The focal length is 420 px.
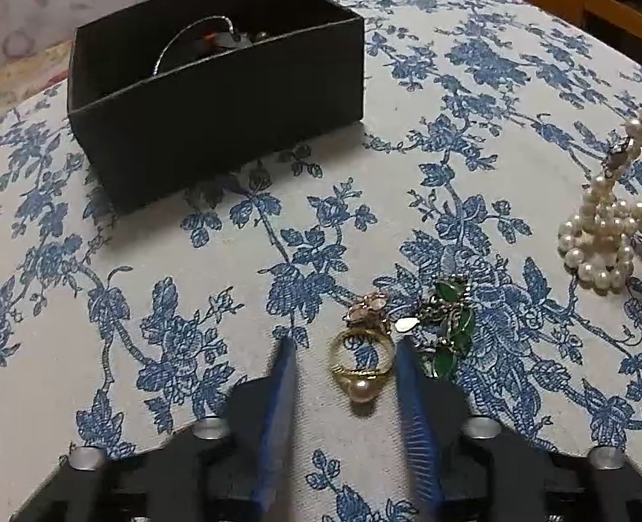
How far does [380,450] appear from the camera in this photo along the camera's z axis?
11.4 cm

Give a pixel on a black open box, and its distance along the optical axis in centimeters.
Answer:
(217,85), 15.1 centimeters

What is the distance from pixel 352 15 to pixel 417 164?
74 mm

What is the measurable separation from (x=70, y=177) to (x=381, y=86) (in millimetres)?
181

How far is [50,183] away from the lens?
0.20 m

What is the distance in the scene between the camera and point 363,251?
15.7 centimetres

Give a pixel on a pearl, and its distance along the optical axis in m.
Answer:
(360, 364), 0.130 m

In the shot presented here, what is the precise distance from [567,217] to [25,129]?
0.34 metres

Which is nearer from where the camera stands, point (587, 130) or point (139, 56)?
point (587, 130)

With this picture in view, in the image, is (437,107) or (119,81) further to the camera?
(119,81)

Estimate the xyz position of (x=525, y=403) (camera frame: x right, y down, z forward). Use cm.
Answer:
(6.4, 4.6, 11.7)

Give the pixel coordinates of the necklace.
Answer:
(629, 208)

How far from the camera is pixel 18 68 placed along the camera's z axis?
3.086 ft

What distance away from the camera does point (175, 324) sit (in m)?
0.14

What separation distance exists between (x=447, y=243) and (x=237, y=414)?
0.10m

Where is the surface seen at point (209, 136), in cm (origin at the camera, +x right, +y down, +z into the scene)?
(-4.7, -5.2, 16.8)

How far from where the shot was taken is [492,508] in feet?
0.19

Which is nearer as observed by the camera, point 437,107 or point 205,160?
point 205,160

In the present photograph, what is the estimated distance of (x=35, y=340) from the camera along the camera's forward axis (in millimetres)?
139

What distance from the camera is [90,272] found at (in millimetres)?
158
